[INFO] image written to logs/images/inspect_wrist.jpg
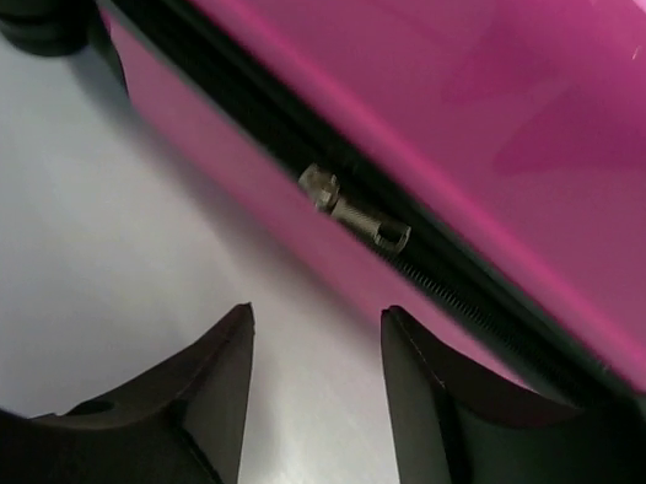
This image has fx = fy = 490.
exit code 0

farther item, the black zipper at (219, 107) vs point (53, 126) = Point (53, 126)
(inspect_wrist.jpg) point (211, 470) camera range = 9.0cm
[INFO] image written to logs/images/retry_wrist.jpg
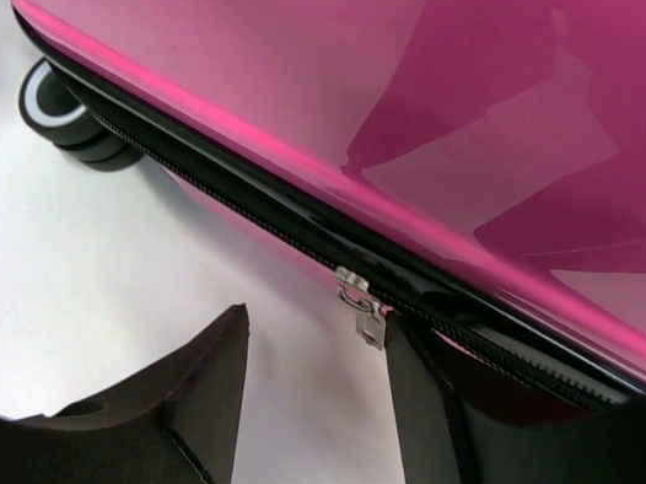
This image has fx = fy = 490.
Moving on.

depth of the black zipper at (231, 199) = 13.6cm
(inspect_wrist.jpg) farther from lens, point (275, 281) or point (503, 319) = Point (275, 281)
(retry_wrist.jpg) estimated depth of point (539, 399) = 7.7cm
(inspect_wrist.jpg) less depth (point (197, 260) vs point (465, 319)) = Point (465, 319)
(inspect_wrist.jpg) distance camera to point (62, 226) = 25.1cm
